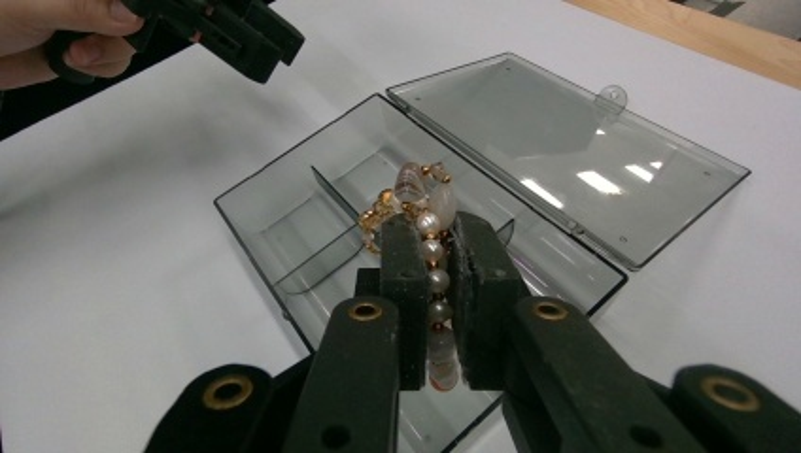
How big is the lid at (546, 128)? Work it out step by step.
Real span ≈ 20.1 cm
Opposite edges: (452, 69), (691, 221)
Apparent span = √((691 − 452)² + (221 − 69)²) = 283 px
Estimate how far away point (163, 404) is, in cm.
22.3
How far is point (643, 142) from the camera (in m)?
0.26
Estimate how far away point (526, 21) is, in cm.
35.3
